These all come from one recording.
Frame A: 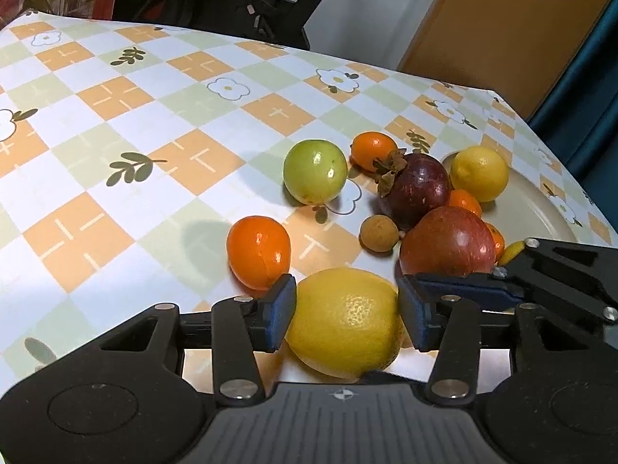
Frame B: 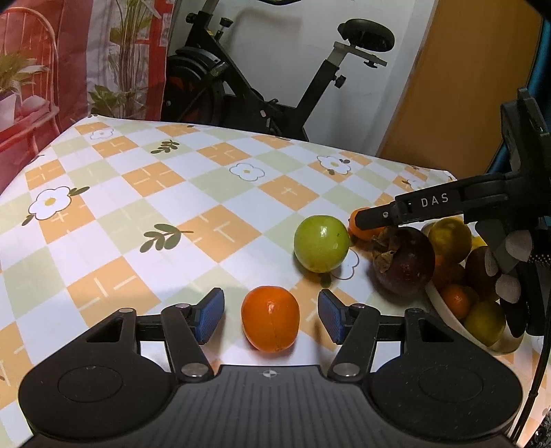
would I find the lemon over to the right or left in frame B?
Right
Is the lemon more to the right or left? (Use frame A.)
Right
